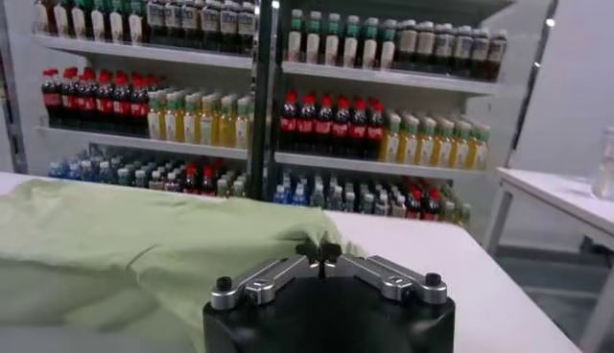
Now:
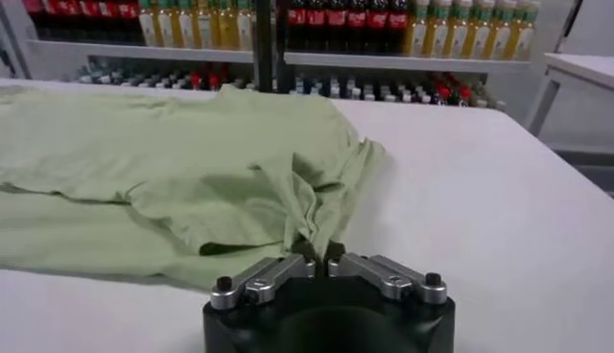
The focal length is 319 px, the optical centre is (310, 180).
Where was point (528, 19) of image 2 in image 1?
[481, 138]
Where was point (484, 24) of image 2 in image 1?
[447, 140]
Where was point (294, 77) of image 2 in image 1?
[281, 172]
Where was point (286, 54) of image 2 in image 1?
[276, 153]
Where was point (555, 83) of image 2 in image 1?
[509, 194]
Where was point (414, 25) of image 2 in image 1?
[389, 137]
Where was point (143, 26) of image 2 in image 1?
[150, 122]
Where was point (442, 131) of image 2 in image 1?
[414, 243]
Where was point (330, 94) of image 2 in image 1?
[315, 191]
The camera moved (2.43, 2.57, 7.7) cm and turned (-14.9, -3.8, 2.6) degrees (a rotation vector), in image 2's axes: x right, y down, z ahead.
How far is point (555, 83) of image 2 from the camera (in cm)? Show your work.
Same point in image 1: (509, 194)
Lens distortion: small
With the camera's turn undone = (509, 194) rotated by (14.9, 3.8, -2.6) degrees = (544, 98)
Shift in y = 98 - 83 = 15 px
Pixels from centre = 98 - 180 = -82 px
Depth = (focal length * move down - pixels from centre * move ahead) / shift = (319 * 2.57 - (-82) * 7.7) / 15 = (819.83 - (-631.4)) / 15 = 1451.23 / 15 = 96.7 cm
